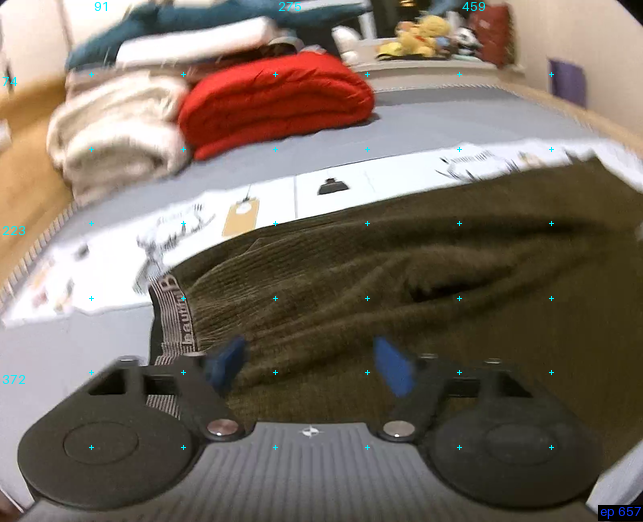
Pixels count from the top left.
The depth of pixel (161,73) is 735 millimeters.
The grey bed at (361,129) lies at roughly 786 millimeters from the camera.
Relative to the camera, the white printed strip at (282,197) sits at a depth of 542 millimeters.
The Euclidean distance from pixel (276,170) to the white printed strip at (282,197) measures 151 millimeters.
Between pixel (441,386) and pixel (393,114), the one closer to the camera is pixel (441,386).
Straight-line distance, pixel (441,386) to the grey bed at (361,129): 839 millimeters.
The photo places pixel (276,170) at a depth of 657 millimeters.
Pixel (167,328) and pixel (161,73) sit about 894 millimeters from each other.
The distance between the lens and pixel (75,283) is 483 millimeters.
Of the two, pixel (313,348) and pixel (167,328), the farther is pixel (167,328).
